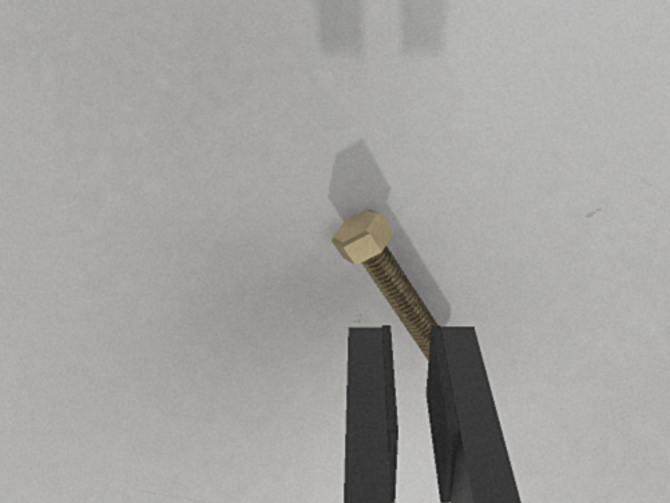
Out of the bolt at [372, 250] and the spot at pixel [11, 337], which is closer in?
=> bolt at [372, 250]
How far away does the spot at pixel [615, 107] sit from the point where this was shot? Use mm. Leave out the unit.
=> 125
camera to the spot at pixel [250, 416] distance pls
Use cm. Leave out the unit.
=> 17.9
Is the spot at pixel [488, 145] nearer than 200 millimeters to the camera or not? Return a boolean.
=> True
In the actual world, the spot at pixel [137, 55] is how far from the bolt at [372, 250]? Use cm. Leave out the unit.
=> 6.7
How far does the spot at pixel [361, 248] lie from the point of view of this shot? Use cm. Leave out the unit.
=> 13.2
